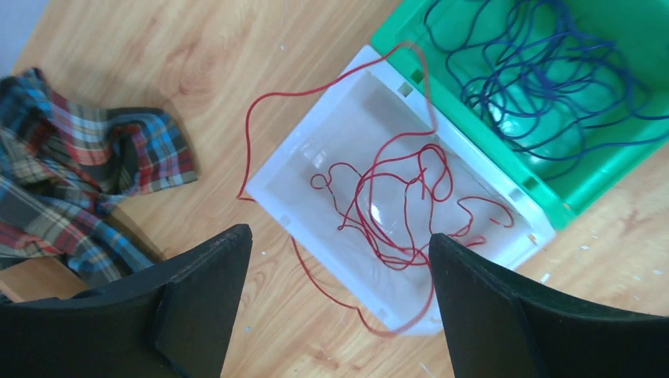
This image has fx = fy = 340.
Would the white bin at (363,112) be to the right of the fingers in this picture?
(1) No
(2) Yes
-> 2
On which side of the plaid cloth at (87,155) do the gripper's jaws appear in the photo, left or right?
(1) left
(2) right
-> 2
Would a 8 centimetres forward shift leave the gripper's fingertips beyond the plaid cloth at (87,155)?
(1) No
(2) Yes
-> 1
